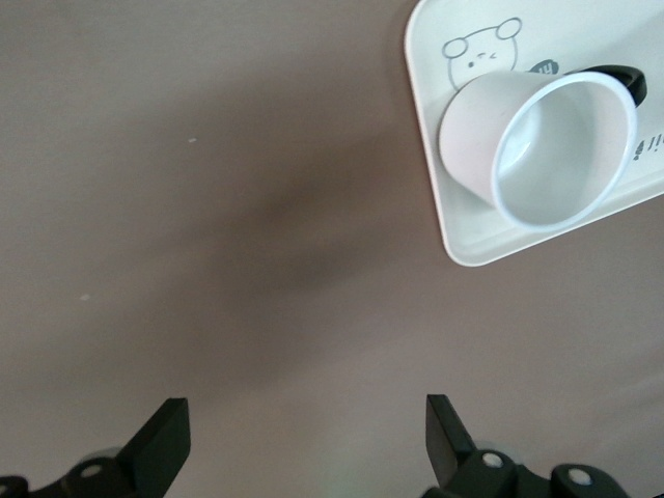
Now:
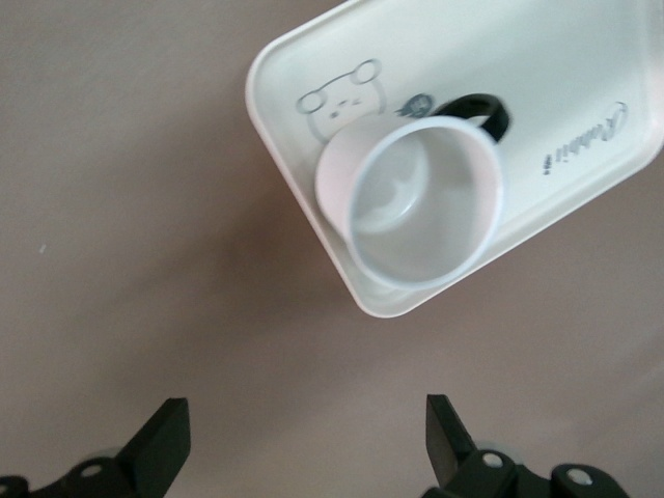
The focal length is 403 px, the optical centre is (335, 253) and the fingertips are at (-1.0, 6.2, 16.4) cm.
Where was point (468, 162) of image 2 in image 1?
[598, 123]
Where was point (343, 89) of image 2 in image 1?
[485, 42]
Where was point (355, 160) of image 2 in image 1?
[510, 101]
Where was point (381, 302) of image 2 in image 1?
[465, 251]
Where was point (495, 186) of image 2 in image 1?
[623, 147]
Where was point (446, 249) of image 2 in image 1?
[554, 202]
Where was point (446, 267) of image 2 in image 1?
[557, 217]
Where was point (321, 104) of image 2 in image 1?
[462, 51]
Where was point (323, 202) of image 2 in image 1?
[443, 146]
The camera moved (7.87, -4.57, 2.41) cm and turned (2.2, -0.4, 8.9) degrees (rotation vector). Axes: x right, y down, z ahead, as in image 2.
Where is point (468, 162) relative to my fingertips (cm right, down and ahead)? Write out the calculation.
Match in image 1: (598, 123)
Lens distortion: small
With the camera's turn undone = (598, 123) rotated by (-2.2, 0.4, -8.9) degrees = (577, 101)
Shift in x = 577 - 468 = 109 px
Pixels from centre = 577 - 335 = 242 px
Depth = (focal length * move right - pixels from centre * move ahead) / shift = (403 * 7.87 - 242 * 2.41) / 109 = (3171.61 - 583.22) / 109 = 2588.39 / 109 = 23.7 cm
Right of the camera = (x - centre x) * depth / focal length = (468 - 335) * 23.7 / 403 = 7.8 cm
Down from the camera = (y - centre y) * depth / focal length = (162 - 253) * 23.7 / 403 = -5.4 cm
Offset = (right, down, depth) - fingertips = (7.8, -5.4, 23.7) - (-1.0, 6.2, 16.4) = (8.8, -11.6, 7.3) cm
Between the fingers? no
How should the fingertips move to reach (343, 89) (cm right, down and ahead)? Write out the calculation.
Match in image 1: (485, 42)
Lens distortion: small
With the camera's turn undone = (485, 42) rotated by (-2.2, 0.4, -8.9) degrees = (452, 41)
Shift in x = 452 - 343 = 109 px
Pixels from centre = 452 - 335 = 117 px
Depth = (focal length * move right - pixels from centre * move ahead) / shift = (403 * 7.87 - 117 * 2.41) / 109 = (3171.61 - 281.97) / 109 = 2889.64 / 109 = 26.5 cm
Right of the camera = (x - centre x) * depth / focal length = (343 - 335) * 26.5 / 403 = 0.5 cm
Down from the camera = (y - centre y) * depth / focal length = (89 - 253) * 26.5 / 403 = -10.8 cm
Offset = (right, down, depth) - fingertips = (0.5, -10.8, 26.5) - (-1.0, 6.2, 16.4) = (1.5, -17.0, 10.1) cm
Between the fingers? no
